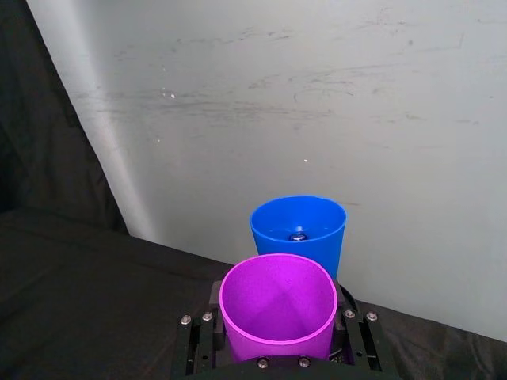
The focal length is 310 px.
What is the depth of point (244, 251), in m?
0.888
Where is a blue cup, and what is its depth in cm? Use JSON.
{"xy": [298, 225], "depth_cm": 23.5}
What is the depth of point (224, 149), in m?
0.741
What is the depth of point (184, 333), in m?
0.132
